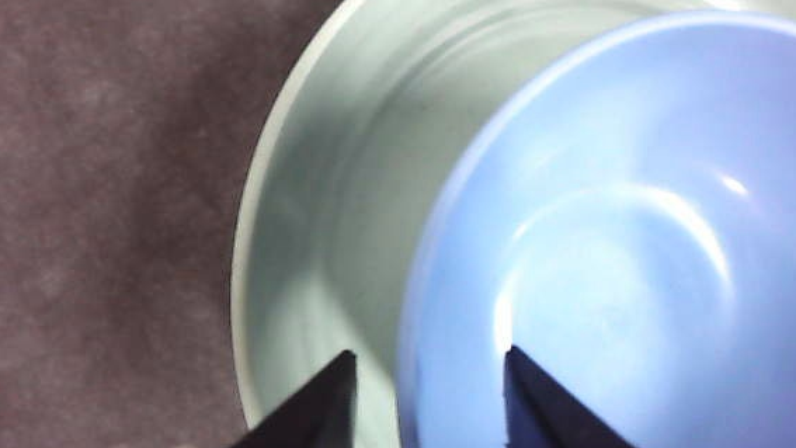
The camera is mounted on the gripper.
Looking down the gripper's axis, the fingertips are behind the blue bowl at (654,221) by 5 centimetres.
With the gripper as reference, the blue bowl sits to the right.
